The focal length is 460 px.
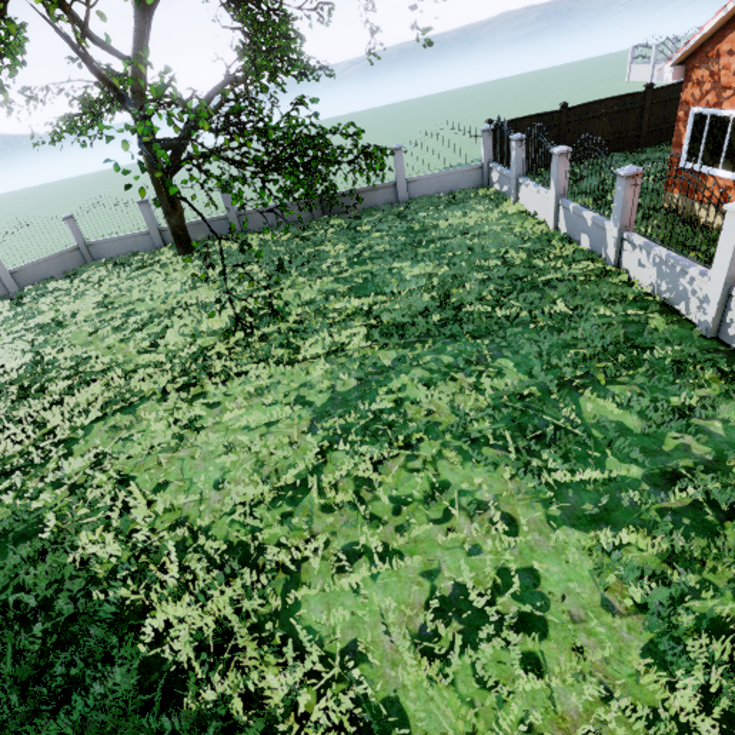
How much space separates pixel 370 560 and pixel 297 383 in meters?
4.52

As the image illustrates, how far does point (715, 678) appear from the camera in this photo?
14.1 feet

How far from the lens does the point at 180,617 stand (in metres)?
5.73

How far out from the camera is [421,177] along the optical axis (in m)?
19.8

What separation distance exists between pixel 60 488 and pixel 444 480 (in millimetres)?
6828

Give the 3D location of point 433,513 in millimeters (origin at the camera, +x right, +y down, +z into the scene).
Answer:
(923, 2077, 6521)

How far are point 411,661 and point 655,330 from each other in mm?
7779

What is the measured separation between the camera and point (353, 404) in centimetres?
883

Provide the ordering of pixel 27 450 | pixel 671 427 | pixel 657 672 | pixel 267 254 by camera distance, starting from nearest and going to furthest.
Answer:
pixel 657 672 → pixel 671 427 → pixel 27 450 → pixel 267 254

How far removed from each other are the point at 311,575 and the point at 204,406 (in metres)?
4.94

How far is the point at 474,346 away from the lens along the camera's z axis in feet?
32.3

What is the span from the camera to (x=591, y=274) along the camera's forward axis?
37.4 feet

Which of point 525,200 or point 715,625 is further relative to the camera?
point 525,200

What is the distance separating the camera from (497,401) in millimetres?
8240

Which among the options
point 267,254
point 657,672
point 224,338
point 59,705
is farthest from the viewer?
point 267,254

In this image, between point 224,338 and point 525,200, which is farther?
point 525,200

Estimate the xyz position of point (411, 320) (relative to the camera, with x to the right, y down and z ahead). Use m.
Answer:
(1.04, -1.13, 11.10)

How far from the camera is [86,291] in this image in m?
17.5

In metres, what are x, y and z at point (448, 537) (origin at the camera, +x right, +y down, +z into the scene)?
(1.06, 2.23, 6.01)

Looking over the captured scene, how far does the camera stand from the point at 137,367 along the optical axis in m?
11.4

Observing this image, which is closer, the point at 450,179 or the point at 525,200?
the point at 525,200

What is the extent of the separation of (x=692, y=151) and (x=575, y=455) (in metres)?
10.2

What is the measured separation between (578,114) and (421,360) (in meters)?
15.7
